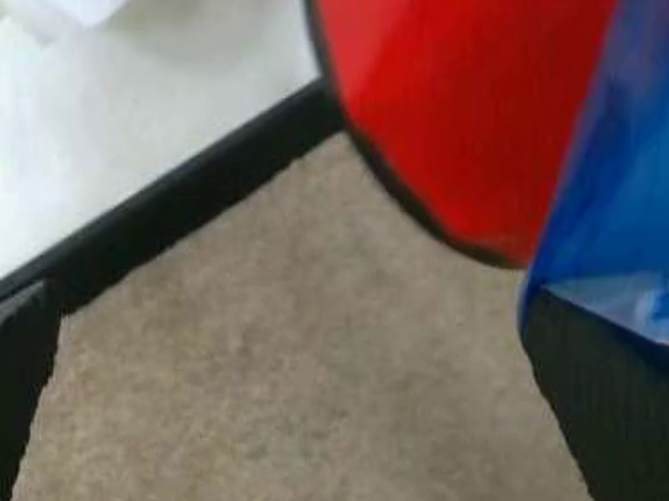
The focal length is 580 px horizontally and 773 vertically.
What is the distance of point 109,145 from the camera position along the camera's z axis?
15.83 inches

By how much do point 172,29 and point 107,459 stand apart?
22.6cm

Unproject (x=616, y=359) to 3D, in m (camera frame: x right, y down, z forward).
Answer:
(0.046, 0.014, 0.104)

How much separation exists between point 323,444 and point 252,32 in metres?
0.23

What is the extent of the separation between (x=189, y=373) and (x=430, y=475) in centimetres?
17.3

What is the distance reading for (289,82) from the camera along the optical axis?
0.49 meters

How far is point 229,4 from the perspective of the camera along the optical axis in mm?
419

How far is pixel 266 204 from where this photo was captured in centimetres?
50.2

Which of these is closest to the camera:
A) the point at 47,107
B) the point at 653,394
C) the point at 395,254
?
the point at 653,394

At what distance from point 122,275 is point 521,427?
30.5cm

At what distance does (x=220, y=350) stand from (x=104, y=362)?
8.8 cm

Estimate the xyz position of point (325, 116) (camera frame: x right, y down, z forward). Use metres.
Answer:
(-0.009, -0.088, 0.529)

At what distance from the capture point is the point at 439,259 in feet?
1.56

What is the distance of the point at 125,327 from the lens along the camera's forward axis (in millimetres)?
430

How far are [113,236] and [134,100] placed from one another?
0.08m

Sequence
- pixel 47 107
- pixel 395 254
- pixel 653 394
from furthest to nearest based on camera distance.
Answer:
1. pixel 395 254
2. pixel 47 107
3. pixel 653 394

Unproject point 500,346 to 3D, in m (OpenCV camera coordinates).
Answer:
(0.116, 0.052, 0.436)

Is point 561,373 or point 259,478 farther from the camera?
point 259,478

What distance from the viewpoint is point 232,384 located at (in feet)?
1.34

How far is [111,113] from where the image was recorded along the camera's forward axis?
1.288 feet

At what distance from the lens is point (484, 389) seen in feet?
1.36

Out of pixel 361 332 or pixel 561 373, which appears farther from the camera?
pixel 361 332

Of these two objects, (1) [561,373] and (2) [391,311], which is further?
(2) [391,311]
